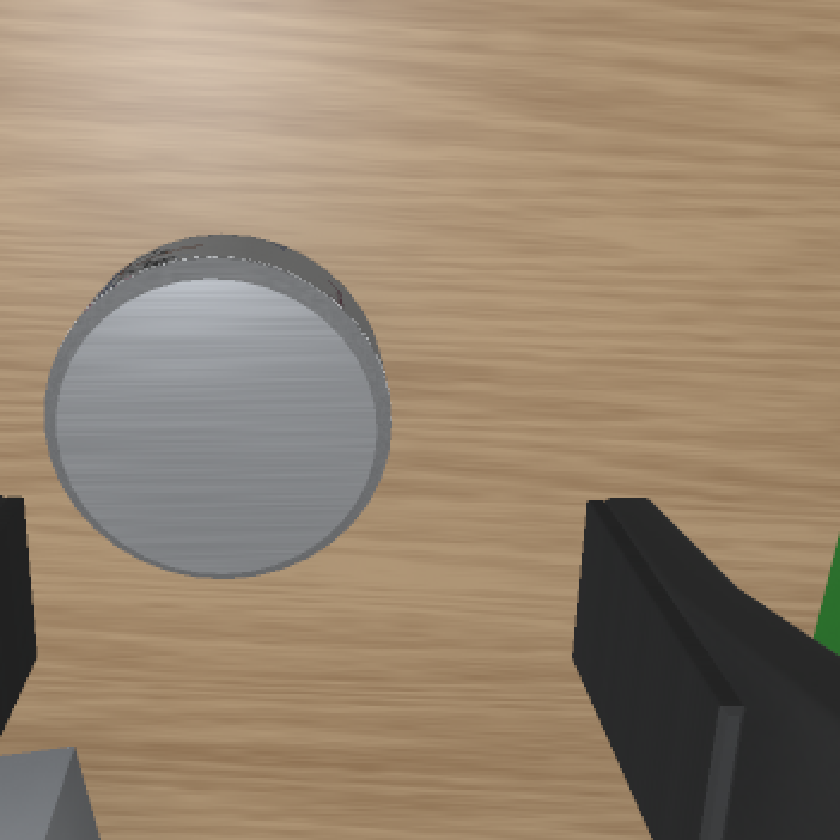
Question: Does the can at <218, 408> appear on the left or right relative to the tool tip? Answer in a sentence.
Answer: For alignment with the can at <218, 408>, the direction of travel is left.

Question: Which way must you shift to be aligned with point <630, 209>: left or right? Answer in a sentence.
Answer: The lateral correction needed for point <630, 209> is to the right.

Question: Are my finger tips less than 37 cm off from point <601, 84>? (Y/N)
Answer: Y

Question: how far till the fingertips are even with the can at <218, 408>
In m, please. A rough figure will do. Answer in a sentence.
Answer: The gripper's remaining advance to be level with the can at <218, 408> is 0.11 m.

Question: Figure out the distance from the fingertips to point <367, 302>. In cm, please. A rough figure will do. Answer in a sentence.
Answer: The distance from the fingertips to point <367, 302> is 15 cm.

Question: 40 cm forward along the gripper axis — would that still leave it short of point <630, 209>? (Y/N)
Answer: N

